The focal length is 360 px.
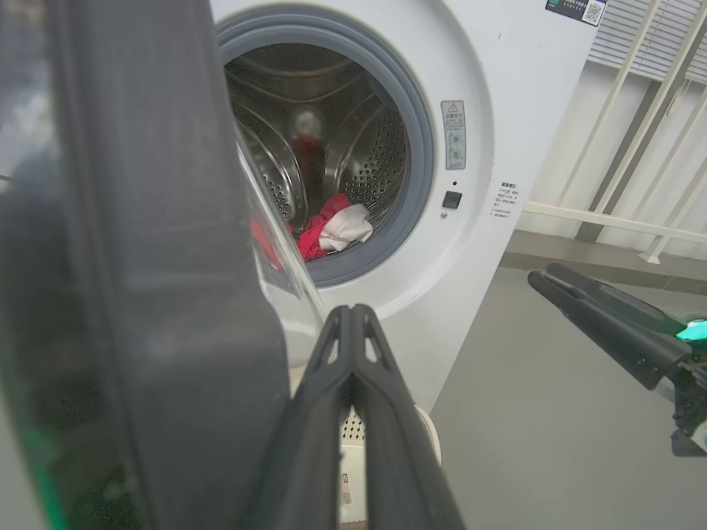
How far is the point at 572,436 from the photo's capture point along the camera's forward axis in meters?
0.746

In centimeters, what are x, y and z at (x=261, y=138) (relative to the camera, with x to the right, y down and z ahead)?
(-18.9, -26.1, 72.9)

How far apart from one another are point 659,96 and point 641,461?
3.474ft

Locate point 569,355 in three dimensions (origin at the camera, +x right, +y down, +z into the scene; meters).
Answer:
(0.588, 0.246, 0.975)

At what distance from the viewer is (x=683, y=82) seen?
1.046m

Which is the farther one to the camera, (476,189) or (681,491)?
(681,491)

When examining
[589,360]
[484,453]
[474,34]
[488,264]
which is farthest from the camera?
[589,360]

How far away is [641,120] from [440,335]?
45.22 inches

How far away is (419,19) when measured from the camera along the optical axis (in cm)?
35.6

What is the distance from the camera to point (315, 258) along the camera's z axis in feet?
1.862

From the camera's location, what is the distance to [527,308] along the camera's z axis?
45.34 inches

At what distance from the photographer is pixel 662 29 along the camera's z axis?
97.9 cm

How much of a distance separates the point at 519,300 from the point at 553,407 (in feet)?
1.435

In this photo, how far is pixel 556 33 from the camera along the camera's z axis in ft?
1.177

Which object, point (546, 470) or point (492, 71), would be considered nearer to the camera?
point (492, 71)

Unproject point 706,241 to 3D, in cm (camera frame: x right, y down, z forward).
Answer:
(130.1, -8.5, 127.6)

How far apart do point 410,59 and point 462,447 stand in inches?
26.00

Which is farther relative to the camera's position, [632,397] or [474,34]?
[632,397]

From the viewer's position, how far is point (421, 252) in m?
0.511

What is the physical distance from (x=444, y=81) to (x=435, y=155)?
0.085 m

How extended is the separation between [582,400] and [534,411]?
14.6cm

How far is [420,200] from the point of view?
46.7 centimetres

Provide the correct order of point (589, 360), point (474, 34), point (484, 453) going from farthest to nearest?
1. point (589, 360)
2. point (484, 453)
3. point (474, 34)
